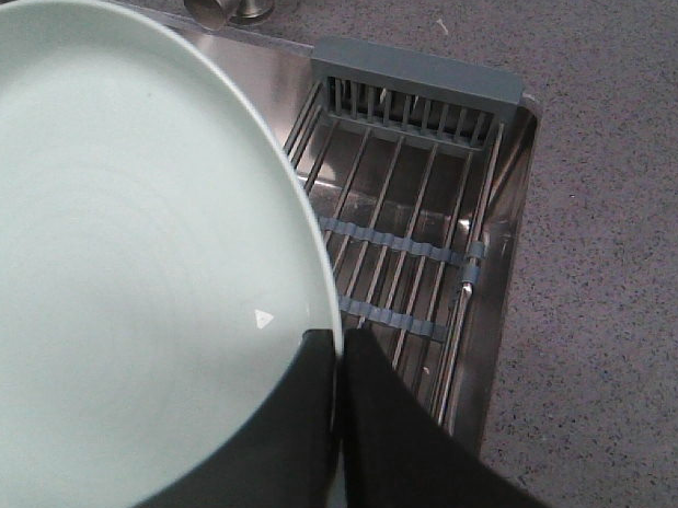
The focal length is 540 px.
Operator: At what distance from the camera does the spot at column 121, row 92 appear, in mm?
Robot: It's roughly 150 mm from the lens.
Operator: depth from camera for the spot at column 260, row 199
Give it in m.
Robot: 0.142 m from the camera.
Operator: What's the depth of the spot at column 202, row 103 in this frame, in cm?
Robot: The camera is 14.2 cm from the spot at column 202, row 103.
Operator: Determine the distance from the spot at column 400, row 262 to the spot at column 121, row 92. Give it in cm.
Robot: I'd say 32.7 cm.
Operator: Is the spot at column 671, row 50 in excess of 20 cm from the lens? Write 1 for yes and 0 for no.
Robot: 1
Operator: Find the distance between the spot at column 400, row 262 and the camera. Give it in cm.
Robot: The camera is 45.3 cm from the spot at column 400, row 262.
